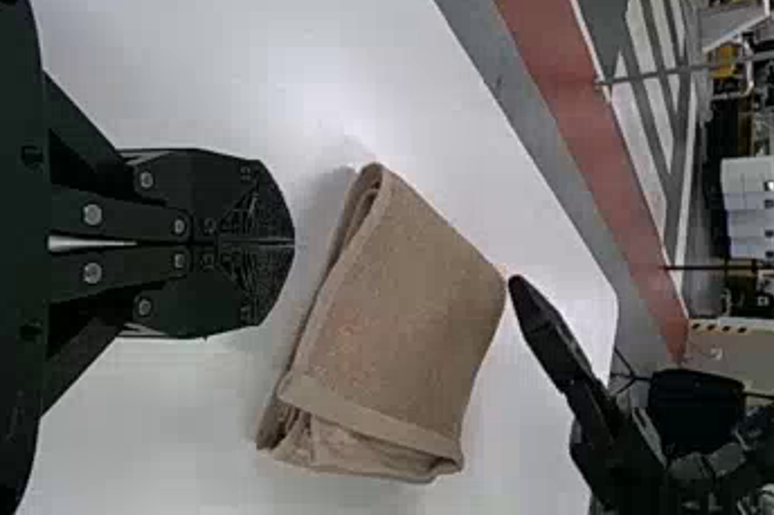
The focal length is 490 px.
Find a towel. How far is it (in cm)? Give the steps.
Location: (401, 313)
Edge pixels: (350, 473), (446, 221)
Size in the image = sqrt((446 - 350)**2 + (473 - 221)**2) = 270 px
Physical size ~ 19.1 cm
Depth = focal length * physical size / size in the image = 490 * 19.1 / 270 = 34.7 cm
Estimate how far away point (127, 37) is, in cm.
23.2
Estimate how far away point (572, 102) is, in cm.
295.7
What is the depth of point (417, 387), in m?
0.37
